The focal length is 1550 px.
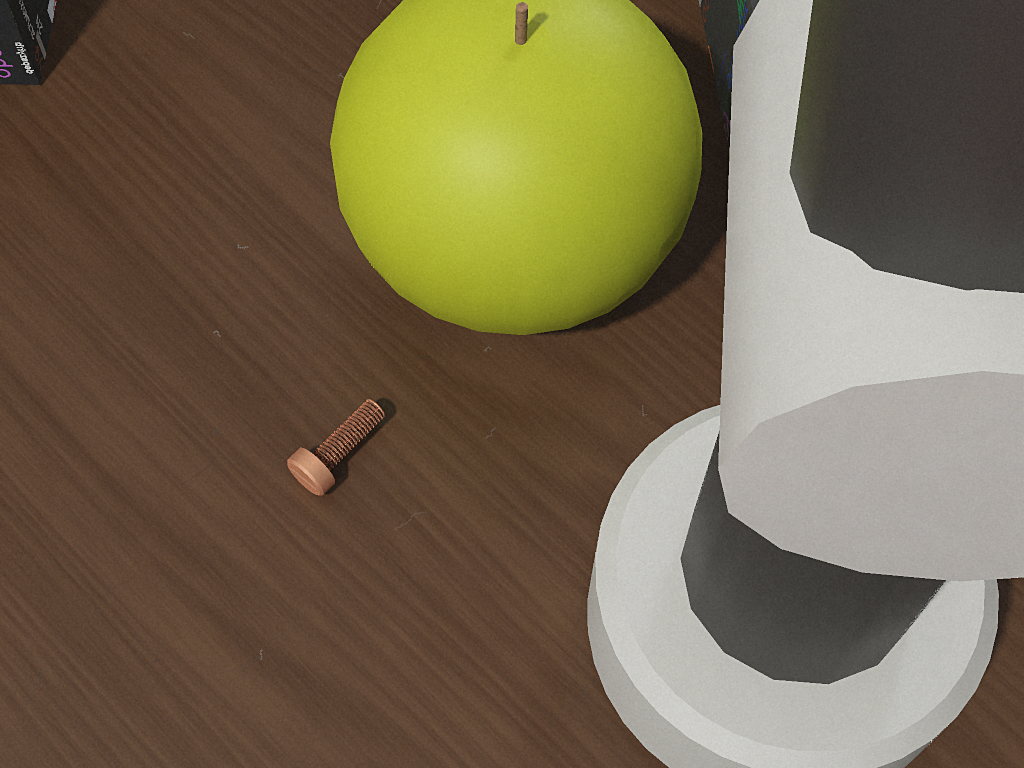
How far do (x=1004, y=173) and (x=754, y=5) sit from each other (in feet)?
0.74

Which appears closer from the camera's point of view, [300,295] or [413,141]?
[413,141]

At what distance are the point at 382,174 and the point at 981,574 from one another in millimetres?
159

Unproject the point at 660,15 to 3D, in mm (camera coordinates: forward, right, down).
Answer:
(425, 41, -101)

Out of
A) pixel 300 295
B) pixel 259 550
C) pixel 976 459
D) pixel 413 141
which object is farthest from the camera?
pixel 300 295

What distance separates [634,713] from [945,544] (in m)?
0.12

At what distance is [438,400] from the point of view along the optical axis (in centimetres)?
36.9

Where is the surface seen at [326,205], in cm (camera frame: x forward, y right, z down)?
(39.4, -4.7, -4.5)

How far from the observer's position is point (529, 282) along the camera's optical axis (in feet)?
1.08

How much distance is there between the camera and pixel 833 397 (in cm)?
17.6

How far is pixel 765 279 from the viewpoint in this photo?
0.631ft

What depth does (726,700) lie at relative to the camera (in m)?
0.30

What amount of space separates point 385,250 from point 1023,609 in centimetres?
16.3

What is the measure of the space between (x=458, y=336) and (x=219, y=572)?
0.265ft

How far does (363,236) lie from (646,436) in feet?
0.27

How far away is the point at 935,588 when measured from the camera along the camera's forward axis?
0.27 meters

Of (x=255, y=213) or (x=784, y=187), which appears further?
(x=255, y=213)

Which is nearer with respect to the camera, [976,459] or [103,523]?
[976,459]

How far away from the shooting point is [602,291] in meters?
0.34

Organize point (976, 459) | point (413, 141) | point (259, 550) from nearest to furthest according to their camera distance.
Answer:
point (976, 459) < point (413, 141) < point (259, 550)

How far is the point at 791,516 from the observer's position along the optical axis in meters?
0.21

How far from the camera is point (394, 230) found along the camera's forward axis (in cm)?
33.0

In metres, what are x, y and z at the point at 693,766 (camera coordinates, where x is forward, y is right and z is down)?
(0.316, 0.037, 0.078)
